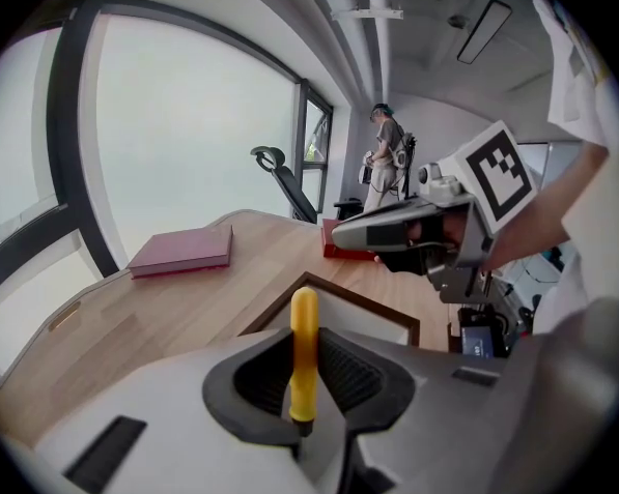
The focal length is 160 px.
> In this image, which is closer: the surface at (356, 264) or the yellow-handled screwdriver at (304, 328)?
yellow-handled screwdriver at (304, 328)
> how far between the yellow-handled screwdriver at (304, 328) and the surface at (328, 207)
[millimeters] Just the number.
2652
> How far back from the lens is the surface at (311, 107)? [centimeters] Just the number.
155.9
